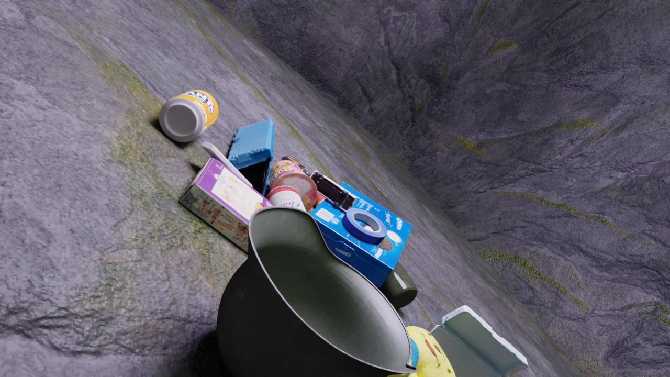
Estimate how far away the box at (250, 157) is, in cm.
104.1
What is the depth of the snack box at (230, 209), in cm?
78.0
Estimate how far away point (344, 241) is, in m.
1.005
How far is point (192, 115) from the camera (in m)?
0.856
